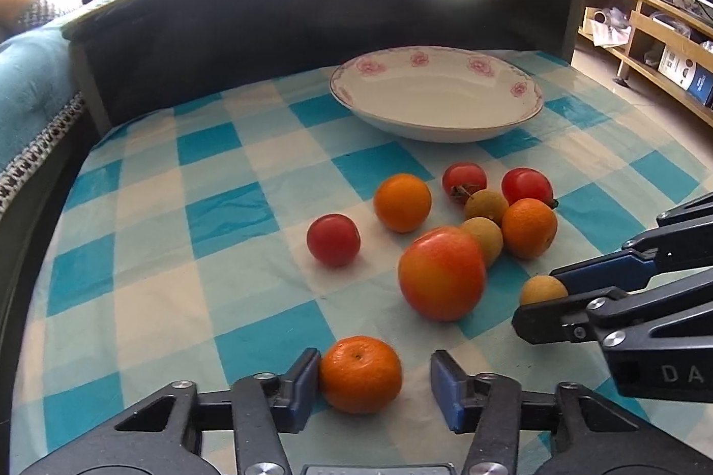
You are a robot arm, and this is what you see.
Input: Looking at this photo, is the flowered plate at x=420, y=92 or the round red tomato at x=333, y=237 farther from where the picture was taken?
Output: the flowered plate
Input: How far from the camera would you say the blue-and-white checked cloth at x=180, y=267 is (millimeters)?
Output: 202 mm
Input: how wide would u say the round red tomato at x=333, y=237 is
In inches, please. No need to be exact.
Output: 1 in
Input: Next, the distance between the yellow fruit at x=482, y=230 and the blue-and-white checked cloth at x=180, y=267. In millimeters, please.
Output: 172 mm
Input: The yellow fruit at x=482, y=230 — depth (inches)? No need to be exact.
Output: 8 in
